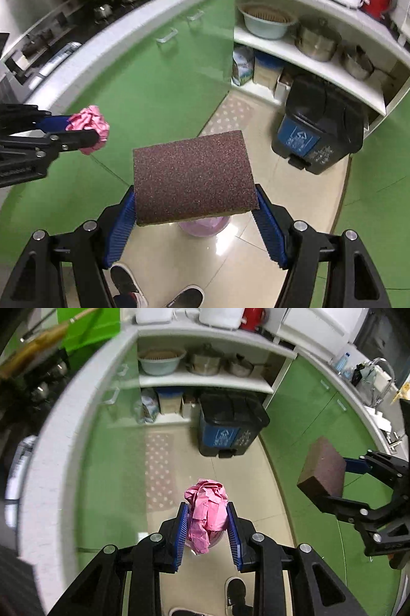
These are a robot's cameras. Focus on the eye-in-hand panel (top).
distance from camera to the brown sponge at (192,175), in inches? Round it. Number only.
4
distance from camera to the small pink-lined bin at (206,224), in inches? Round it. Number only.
30
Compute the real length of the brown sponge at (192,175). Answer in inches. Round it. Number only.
3
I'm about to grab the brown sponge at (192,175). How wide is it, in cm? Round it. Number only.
5
